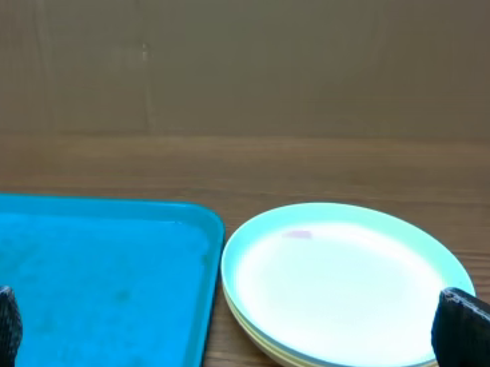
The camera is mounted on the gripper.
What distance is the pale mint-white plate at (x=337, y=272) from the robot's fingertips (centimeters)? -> 29.3
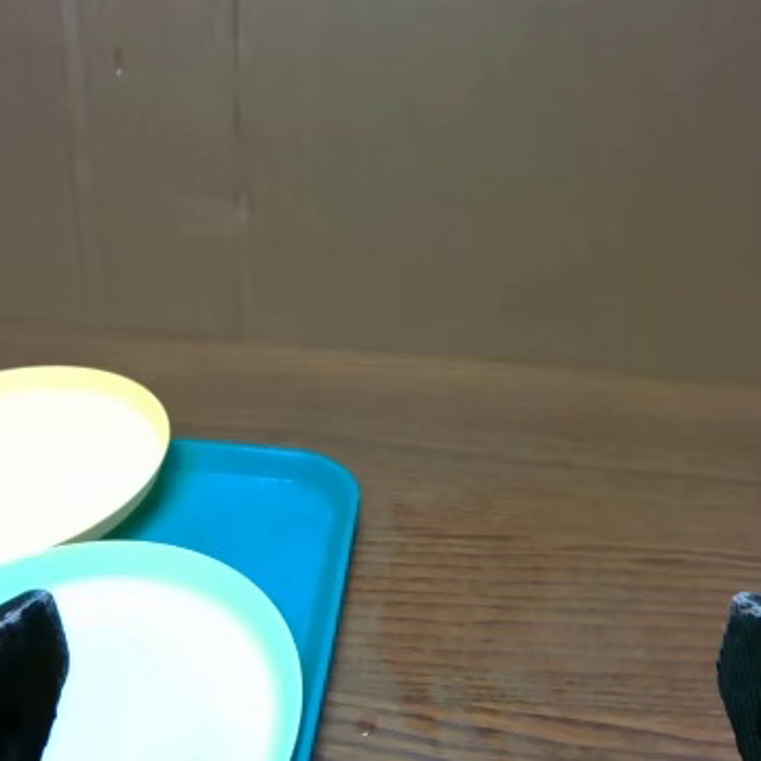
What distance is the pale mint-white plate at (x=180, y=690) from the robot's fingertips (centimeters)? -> 23.5
